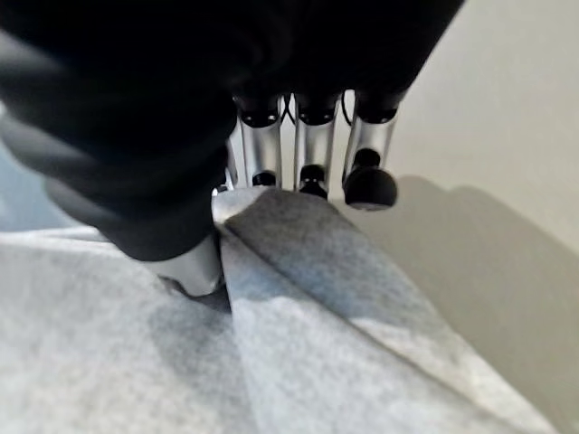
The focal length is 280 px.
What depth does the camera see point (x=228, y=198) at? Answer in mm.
Roughly 123 mm
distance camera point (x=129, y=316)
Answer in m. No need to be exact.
Roughly 0.12 m
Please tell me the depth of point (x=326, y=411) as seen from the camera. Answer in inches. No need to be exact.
Roughly 3 in
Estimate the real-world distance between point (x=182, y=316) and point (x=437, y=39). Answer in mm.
Roughly 124 mm
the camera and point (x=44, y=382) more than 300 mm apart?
No
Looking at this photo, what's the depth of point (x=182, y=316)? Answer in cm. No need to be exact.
Roughly 12 cm
